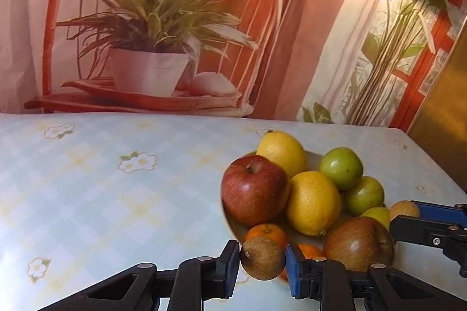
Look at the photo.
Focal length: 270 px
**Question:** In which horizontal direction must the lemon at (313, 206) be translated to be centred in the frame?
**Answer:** left

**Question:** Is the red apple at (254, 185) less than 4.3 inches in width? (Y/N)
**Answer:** Y

